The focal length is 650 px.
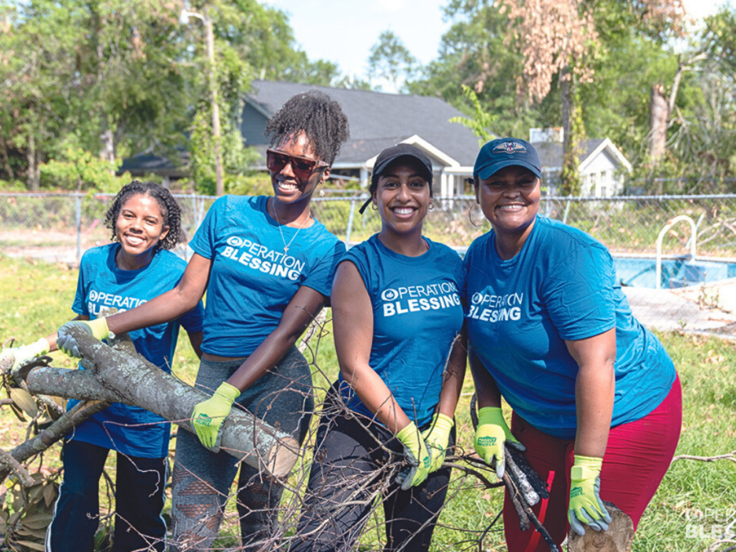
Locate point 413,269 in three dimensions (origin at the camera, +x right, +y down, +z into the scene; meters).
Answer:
(0.16, -0.02, 2.25)

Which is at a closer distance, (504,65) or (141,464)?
(141,464)

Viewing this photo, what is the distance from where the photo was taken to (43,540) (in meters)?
3.04

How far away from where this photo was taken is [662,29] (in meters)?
18.7

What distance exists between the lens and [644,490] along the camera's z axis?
2189 mm

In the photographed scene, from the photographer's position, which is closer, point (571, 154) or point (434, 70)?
point (571, 154)

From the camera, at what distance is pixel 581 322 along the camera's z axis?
1931 millimetres

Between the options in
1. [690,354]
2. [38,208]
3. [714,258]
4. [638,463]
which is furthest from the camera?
[38,208]

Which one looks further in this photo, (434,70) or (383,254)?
(434,70)

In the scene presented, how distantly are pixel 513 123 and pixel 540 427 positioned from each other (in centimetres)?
3642

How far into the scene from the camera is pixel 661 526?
3.21 meters

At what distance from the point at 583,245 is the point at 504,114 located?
37251mm

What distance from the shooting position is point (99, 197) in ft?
47.5

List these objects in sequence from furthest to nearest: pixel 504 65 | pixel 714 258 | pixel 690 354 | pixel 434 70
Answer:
1. pixel 434 70
2. pixel 504 65
3. pixel 714 258
4. pixel 690 354

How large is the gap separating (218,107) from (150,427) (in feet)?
79.4

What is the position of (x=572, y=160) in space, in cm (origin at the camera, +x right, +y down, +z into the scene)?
(580, -327, 1855)

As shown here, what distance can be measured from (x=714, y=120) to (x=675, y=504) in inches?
1035

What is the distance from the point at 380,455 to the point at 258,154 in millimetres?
25050

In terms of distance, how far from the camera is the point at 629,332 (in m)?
2.13

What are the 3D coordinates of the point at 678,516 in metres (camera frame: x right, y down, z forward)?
(1.57, 1.22, 3.31)

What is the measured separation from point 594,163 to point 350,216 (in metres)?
22.7

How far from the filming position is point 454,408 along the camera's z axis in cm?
238

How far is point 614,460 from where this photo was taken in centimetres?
213
